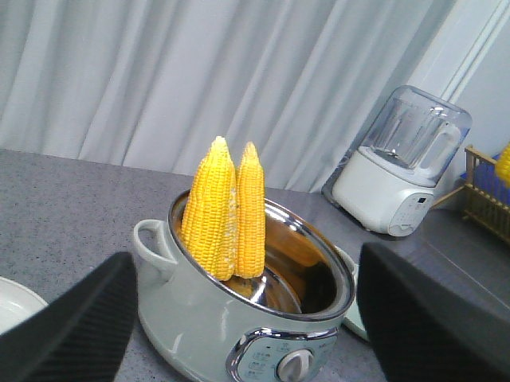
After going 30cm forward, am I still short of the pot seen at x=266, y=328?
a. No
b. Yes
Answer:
a. No
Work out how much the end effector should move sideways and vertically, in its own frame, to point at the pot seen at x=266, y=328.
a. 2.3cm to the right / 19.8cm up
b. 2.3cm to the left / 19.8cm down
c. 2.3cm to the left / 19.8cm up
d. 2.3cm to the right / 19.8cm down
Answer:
d. 2.3cm to the right / 19.8cm down
